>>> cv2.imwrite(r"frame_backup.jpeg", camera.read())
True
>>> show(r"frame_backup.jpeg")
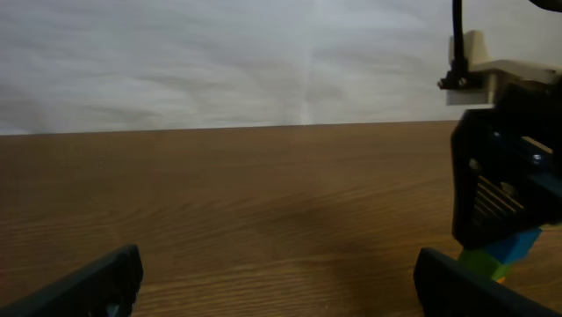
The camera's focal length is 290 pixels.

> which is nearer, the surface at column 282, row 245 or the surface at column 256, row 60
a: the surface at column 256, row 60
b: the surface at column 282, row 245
b: the surface at column 282, row 245
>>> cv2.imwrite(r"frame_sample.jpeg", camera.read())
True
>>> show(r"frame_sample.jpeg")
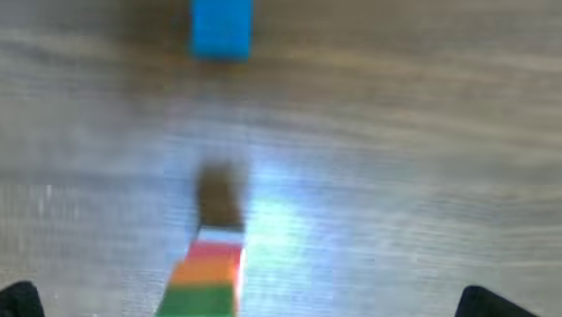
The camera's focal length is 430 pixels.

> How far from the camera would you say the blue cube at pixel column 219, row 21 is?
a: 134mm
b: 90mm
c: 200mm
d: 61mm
c: 200mm
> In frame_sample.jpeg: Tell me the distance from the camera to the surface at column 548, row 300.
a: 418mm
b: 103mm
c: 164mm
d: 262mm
d: 262mm
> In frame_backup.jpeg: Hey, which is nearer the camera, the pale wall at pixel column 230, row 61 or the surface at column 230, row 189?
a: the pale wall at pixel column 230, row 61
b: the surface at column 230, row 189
b: the surface at column 230, row 189
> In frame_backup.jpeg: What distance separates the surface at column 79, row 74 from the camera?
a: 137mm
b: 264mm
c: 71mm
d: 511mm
d: 511mm
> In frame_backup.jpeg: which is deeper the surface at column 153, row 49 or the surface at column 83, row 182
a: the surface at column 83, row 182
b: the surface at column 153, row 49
b: the surface at column 153, row 49
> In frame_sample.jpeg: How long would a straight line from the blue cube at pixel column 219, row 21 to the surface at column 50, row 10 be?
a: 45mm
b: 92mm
b: 92mm
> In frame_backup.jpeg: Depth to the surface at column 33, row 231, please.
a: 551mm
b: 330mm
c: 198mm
b: 330mm
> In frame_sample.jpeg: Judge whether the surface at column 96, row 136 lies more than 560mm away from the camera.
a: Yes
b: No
b: No
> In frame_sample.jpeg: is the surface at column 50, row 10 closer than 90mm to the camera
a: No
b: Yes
a: No
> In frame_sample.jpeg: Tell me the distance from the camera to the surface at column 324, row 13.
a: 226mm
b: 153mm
a: 226mm
